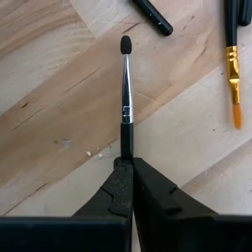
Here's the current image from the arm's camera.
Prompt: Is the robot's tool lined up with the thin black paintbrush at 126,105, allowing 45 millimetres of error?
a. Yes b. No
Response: a. Yes

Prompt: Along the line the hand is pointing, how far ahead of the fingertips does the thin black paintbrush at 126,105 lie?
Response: 0.007 metres.

